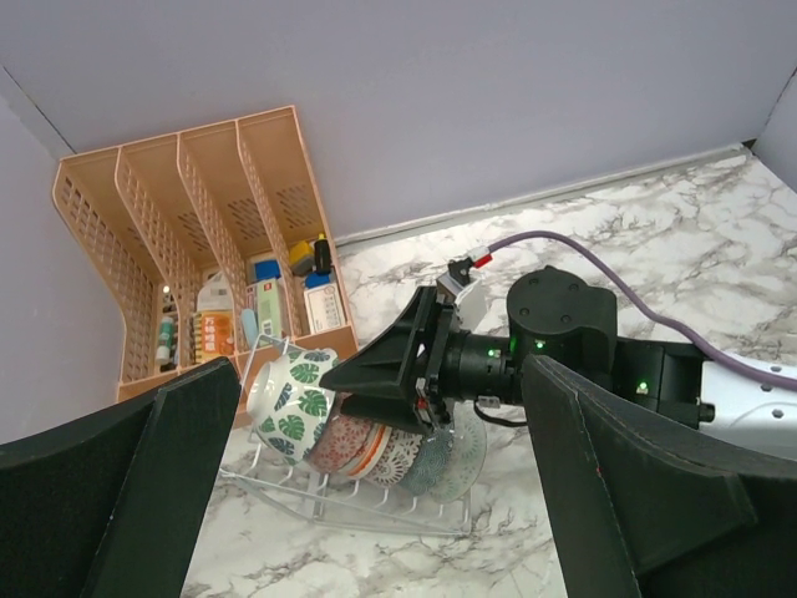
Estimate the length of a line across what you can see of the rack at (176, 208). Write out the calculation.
Real size ≈ 35.2 cm
Edges: (104, 280), (327, 228)
Size in pixels = √((327 - 104)² + (280 - 228)²) = 229 px
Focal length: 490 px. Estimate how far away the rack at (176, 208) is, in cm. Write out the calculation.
Depth = focal length · real size / size in pixels = 490 · 35.2 / 229 = 75.3 cm
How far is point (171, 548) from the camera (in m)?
0.108
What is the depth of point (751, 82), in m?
0.851
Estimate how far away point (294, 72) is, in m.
0.654
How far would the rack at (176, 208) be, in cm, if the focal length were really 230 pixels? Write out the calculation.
Depth = focal length · real size / size in pixels = 230 · 35.2 / 229 = 35.4 cm
